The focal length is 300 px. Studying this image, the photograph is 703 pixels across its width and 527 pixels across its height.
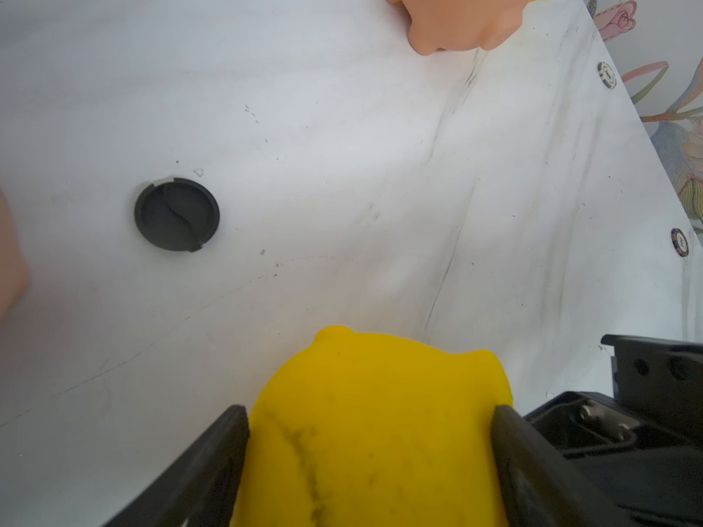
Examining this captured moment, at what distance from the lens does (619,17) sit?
1.474 feet

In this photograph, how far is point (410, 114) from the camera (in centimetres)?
23.6

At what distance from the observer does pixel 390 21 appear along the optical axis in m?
0.25

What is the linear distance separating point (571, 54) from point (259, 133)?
0.45 metres

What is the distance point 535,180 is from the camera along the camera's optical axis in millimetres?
286

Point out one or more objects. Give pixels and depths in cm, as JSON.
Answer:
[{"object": "poker chip", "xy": [607, 74], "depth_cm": 40.8}, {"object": "loose black plug", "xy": [177, 215], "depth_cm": 15.3}]

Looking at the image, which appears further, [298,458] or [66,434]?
[66,434]

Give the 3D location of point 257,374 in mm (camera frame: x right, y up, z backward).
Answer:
(-48, -54, -157)

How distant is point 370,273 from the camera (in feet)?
0.64

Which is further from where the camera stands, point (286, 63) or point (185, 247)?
point (286, 63)

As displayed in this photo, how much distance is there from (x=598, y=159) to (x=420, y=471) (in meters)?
0.43

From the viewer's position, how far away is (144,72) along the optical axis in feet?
0.54

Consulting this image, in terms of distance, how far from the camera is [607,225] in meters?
0.33

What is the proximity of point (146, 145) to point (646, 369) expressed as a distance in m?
0.25

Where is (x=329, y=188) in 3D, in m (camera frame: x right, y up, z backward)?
(-0.014, 0.046, -0.194)

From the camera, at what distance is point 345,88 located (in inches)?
8.46

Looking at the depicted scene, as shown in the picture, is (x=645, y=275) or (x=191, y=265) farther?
(x=645, y=275)

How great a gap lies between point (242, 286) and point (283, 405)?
0.09 metres
